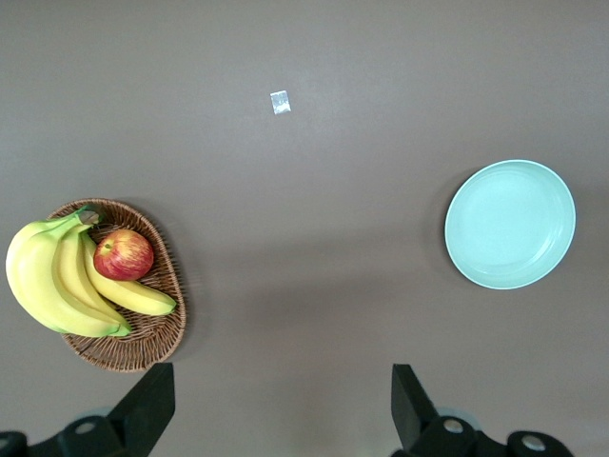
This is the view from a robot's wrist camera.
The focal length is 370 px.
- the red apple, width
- approx. 7.3 cm
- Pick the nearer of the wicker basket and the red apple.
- the red apple
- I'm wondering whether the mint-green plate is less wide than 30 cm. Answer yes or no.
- yes
